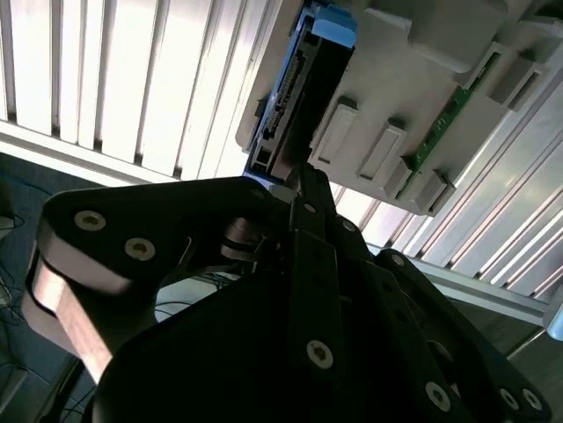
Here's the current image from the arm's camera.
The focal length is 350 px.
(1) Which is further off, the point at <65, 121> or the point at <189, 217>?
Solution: The point at <65, 121>
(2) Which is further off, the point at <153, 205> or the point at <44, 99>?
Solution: The point at <44, 99>
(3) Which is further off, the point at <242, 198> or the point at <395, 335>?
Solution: The point at <242, 198>
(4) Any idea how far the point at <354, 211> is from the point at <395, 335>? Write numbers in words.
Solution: Twenty-nine centimetres
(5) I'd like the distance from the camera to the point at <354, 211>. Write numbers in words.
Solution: Thirty-six centimetres
